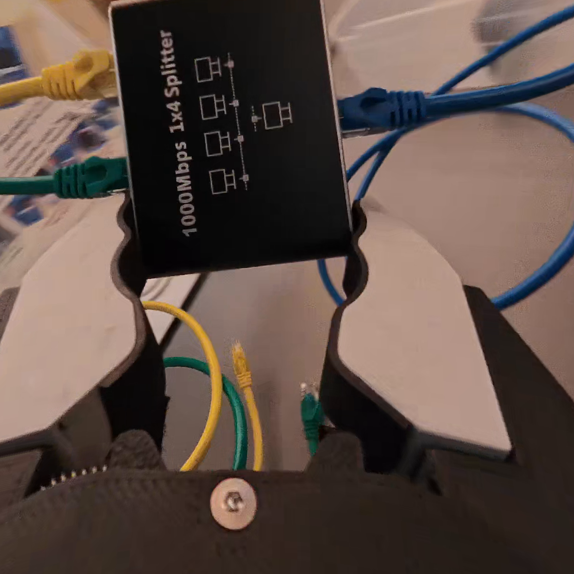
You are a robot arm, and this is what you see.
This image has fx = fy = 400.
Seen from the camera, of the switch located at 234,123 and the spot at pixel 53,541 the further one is the switch located at 234,123.
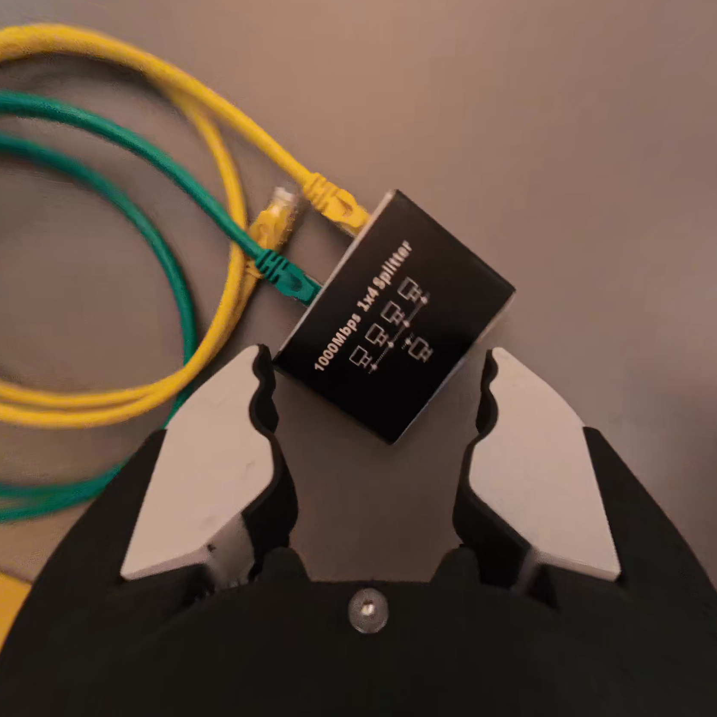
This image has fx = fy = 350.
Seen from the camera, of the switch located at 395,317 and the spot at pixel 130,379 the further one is the spot at pixel 130,379.
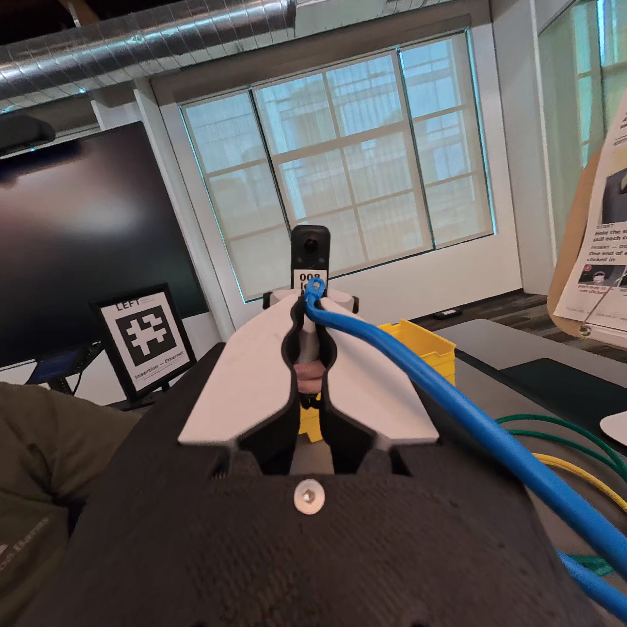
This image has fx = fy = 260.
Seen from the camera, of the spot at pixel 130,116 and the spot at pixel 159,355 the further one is the spot at pixel 130,116.
